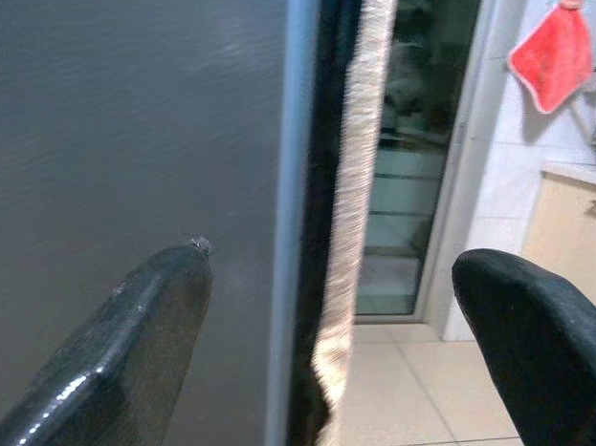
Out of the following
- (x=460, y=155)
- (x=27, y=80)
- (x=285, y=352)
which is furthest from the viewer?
(x=460, y=155)

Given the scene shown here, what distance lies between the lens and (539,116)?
1088 mm

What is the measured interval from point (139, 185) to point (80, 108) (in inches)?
1.41

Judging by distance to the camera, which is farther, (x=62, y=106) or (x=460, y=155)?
(x=460, y=155)

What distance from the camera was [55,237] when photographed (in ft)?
0.540

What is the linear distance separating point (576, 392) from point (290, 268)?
13.7cm

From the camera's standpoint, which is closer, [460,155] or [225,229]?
[225,229]

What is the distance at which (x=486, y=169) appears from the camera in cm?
114.6

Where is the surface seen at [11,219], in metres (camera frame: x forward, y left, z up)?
(0.159, 0.117, 0.002)

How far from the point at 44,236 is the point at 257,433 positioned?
6.05 inches

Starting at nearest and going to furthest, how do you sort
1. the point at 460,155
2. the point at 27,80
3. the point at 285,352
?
the point at 27,80 < the point at 285,352 < the point at 460,155

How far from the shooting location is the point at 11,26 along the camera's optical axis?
0.449 feet

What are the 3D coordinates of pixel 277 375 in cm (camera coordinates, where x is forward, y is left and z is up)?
(20.9, 1.1, -8.3)

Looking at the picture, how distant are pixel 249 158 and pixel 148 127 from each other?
0.137ft

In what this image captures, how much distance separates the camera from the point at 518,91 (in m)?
1.054

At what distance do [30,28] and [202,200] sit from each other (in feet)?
0.279

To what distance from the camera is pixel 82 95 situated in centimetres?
14.8

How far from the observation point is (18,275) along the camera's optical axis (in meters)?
0.168

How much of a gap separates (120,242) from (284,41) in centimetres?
10.9

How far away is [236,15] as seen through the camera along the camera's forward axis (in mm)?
148

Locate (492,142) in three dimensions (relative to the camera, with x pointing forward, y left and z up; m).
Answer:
(1.117, -0.566, 0.234)

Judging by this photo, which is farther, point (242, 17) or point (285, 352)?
point (285, 352)

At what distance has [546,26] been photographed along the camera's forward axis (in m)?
0.972
